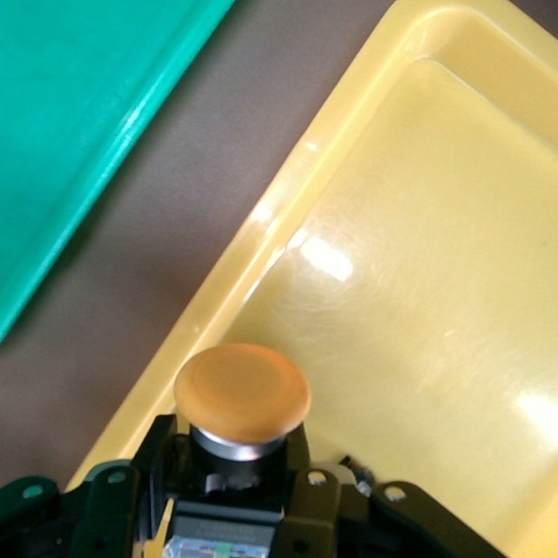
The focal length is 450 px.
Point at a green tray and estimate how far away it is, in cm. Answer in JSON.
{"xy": [23, 99], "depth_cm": 21.8}
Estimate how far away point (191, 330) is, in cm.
21.7
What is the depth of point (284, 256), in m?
0.23
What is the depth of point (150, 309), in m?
0.23
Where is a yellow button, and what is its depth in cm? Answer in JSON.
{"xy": [241, 392], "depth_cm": 13.5}
